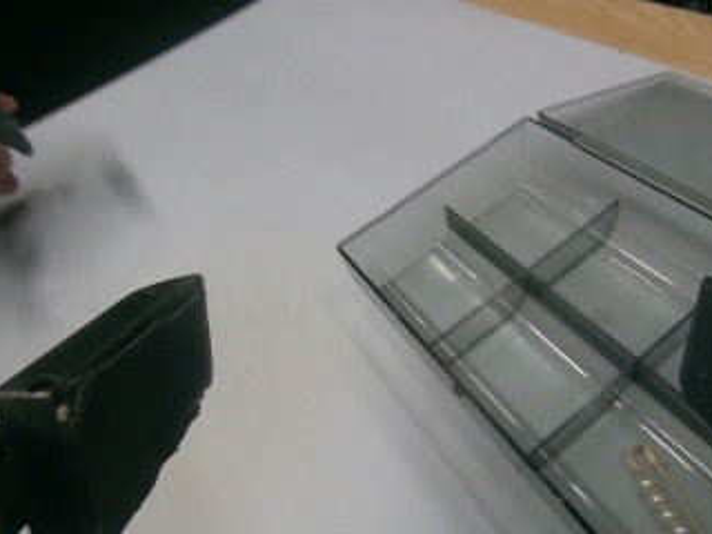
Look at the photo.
Is the surface at (490, 459) or is the surface at (599, 103) the farther one from the camera?
the surface at (599, 103)
Which one's nearer, the gold clip near (657, 492) or the surface at (532, 63)?
the gold clip near (657, 492)
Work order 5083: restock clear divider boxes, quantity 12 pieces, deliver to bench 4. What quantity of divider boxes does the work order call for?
12 pieces
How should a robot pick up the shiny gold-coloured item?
Gently, with a light pinch from above.
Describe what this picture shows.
A clear grey box with dividers and an open lid sits on a white surface, with a gold-coloured item in one compartment, dark gripper jaws at the edges and part of a hand at the left.
Which is farther away in this picture, the surface at (283, 85) or the surface at (225, 352)?
the surface at (283, 85)
Along the viewing direction, how far away is the surface at (281, 368) (mm)?
252 mm
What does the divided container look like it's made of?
It looks like it's made of clear, smoky grey plastic.
